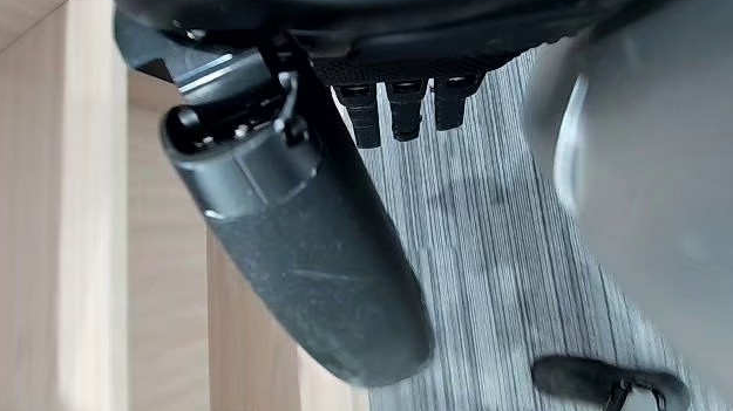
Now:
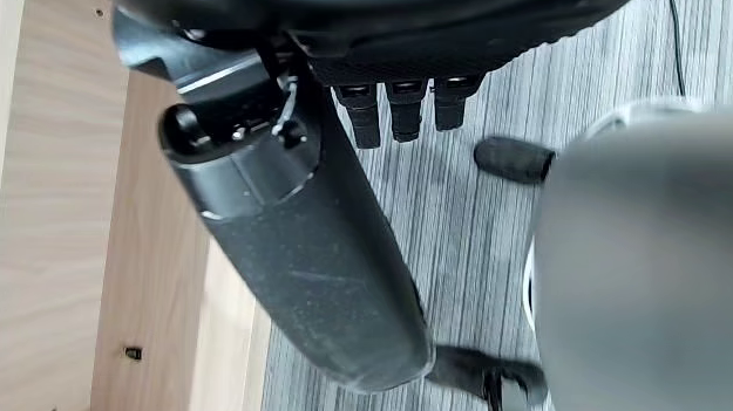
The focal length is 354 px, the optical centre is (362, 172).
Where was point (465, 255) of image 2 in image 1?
[548, 268]
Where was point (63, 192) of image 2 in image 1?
[168, 283]
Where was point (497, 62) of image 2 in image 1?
on the gripper
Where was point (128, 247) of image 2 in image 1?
[226, 325]
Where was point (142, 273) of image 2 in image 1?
[241, 347]
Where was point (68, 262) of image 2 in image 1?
[178, 348]
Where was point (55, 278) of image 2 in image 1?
[170, 364]
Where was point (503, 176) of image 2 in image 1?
hidden
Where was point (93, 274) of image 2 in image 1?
[199, 357]
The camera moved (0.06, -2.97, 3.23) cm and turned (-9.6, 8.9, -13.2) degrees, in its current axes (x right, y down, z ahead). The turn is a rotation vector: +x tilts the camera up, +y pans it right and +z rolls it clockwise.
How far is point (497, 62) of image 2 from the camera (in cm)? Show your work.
Same point in image 1: it moves with the camera, so can't triangulate
Estimated depth ≈ 7.4 cm
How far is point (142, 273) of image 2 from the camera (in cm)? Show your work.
Same point in image 1: (241, 347)
Lens distortion: small
Corrected for the turn = (241, 347) rotated by (9.6, -8.9, 13.2) degrees = (154, 251)
Parallax in y = 251 − 273 = -22 px
Pixels from centre = 251 − 172 = 79 px
Depth = (focal length × move down − pixels from centre × move ahead) ÷ parallax = (354 × (-2.97) − 79 × 3.23) ÷ (-22) = (-1051.38 − 255.17) ÷ (-22) = -1306.55 ÷ (-22) = 59.4 cm
